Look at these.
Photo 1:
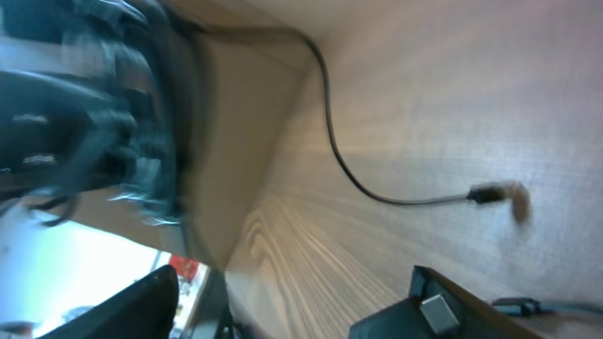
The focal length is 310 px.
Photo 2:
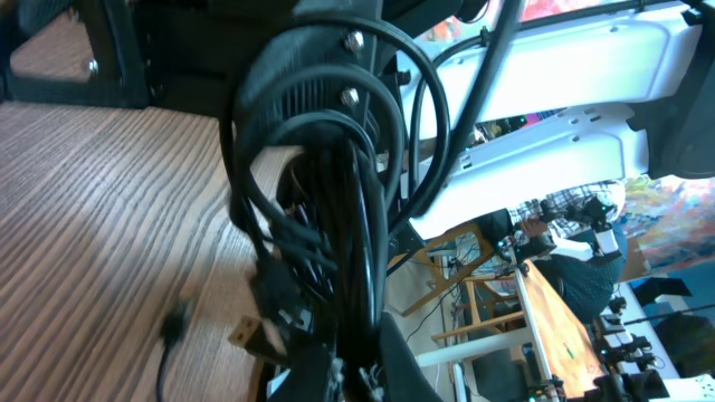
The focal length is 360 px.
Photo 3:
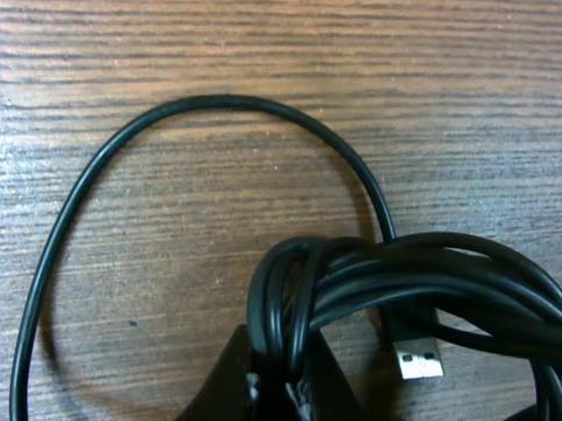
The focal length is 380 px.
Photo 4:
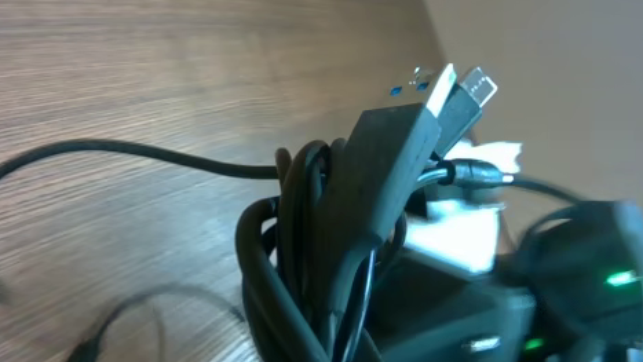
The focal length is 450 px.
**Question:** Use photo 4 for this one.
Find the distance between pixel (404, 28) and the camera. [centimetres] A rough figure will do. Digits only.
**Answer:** 71

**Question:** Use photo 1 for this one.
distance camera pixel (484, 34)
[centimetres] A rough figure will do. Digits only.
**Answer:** 28

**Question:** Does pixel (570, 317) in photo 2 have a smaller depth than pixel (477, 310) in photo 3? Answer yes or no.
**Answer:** no

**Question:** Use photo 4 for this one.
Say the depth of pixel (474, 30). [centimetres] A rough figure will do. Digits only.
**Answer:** 77

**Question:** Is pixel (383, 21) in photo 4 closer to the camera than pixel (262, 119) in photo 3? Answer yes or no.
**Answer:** no

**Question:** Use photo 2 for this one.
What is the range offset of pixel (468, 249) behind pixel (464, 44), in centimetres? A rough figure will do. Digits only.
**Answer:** 201

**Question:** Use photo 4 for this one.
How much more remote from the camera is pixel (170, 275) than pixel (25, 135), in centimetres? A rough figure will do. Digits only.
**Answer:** 5

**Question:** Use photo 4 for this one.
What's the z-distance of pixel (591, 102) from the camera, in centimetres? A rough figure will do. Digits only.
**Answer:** 70

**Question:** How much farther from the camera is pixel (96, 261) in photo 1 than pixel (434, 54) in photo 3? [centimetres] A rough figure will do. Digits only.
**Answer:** 218

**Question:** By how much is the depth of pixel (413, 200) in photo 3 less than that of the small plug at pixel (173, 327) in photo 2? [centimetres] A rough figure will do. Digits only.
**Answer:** 18

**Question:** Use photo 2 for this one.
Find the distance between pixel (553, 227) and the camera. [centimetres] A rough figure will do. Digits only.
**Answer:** 142

